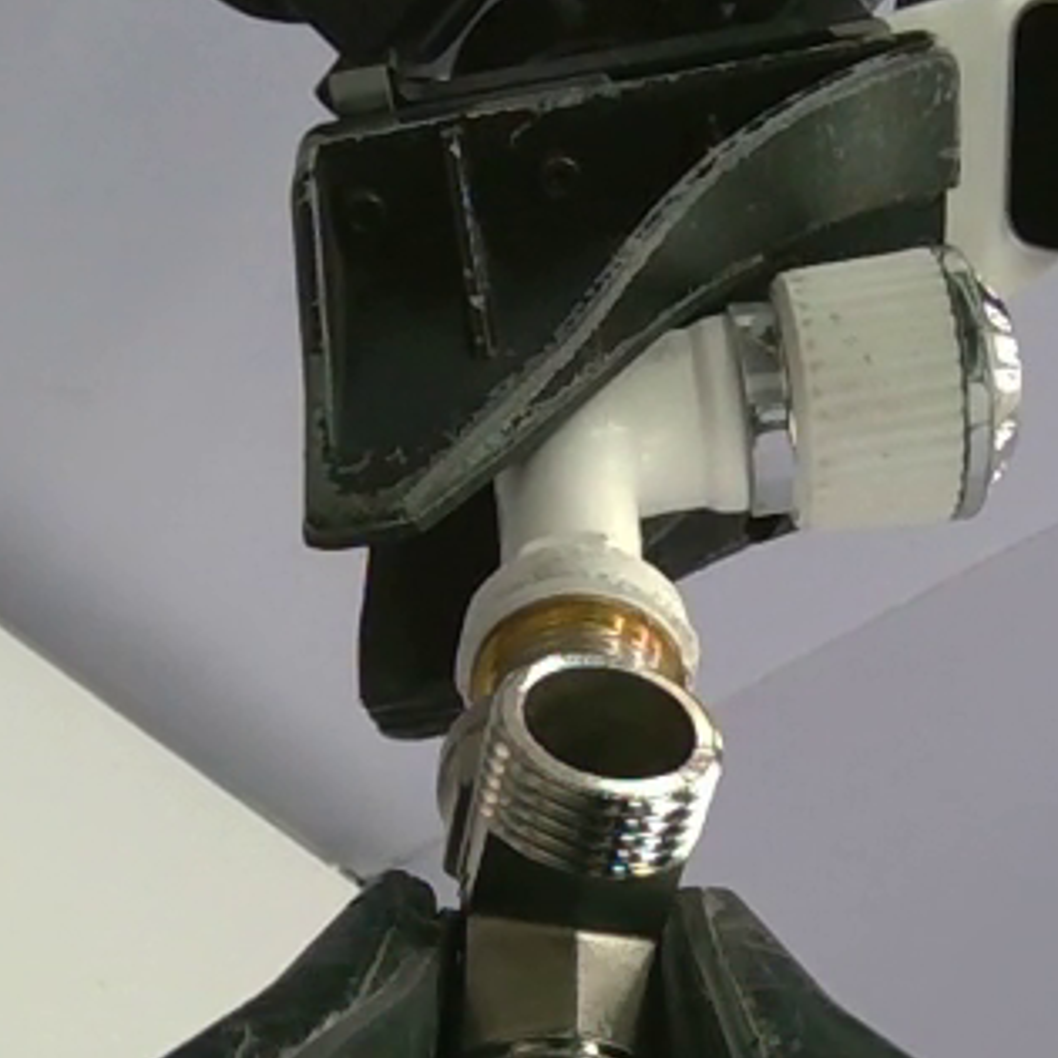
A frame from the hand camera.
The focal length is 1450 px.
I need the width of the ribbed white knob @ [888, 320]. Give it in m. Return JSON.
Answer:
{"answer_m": 0.029}
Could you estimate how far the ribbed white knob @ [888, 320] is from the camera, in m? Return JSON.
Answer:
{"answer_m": 0.194}
